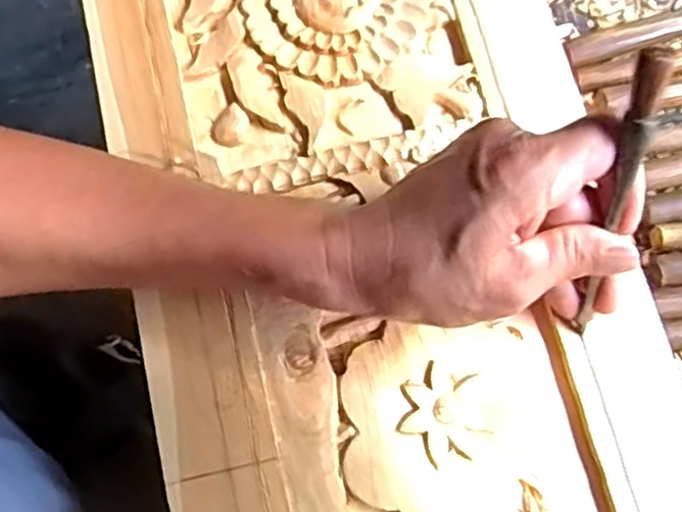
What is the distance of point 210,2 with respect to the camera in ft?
1.325

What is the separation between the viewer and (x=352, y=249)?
29.6 cm

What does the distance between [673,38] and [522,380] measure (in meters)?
0.247

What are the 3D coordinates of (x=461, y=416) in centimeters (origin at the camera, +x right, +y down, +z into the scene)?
(5.9, 7.8, 34.5)

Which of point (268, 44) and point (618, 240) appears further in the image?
point (268, 44)

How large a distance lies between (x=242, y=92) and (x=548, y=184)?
186 millimetres

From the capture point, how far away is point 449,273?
11.29 inches

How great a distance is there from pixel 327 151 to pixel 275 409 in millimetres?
138

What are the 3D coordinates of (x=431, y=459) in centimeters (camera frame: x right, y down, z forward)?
(4.3, 9.8, 34.0)

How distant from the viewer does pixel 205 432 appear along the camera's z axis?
34.5cm

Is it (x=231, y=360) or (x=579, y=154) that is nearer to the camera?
(x=579, y=154)

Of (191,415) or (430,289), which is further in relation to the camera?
(191,415)

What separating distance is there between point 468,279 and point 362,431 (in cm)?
10.3

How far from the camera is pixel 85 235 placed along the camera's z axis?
11.86 inches

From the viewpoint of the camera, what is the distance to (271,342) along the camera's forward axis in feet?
1.163

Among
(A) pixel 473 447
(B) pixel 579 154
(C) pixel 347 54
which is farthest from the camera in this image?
(C) pixel 347 54

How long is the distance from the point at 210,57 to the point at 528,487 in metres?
0.280

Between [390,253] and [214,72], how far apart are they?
0.171 meters

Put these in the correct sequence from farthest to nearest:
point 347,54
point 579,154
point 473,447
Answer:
1. point 347,54
2. point 473,447
3. point 579,154

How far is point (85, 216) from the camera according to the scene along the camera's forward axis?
0.301 metres

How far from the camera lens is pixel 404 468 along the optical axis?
0.339 meters

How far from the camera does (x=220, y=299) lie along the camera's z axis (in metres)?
0.358

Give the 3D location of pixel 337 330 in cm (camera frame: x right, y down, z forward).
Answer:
(-0.2, 3.8, 35.8)
